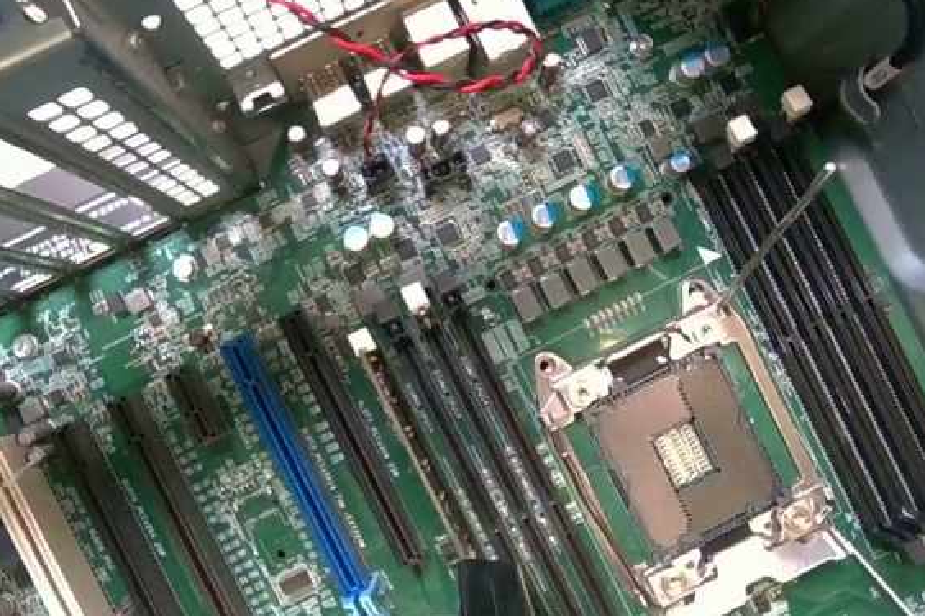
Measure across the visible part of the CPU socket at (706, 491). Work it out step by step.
Actual size: about 8.9 cm
Opposite edges: (629, 344), (757, 588)
Apparent size = sqrt((757 - 629)^2 + (588 - 344)^2) = 276 px
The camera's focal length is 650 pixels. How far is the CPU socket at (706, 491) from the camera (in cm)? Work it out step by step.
Depth = focal length * actual size / apparent size = 650 * 8.9 / 276 = 21.0 cm
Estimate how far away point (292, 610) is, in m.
0.214
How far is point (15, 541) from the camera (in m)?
0.197
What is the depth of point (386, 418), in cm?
21.6
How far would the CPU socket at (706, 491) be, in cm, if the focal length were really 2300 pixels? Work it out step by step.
Depth = focal length * actual size / apparent size = 2300 * 8.9 / 276 = 74.2 cm
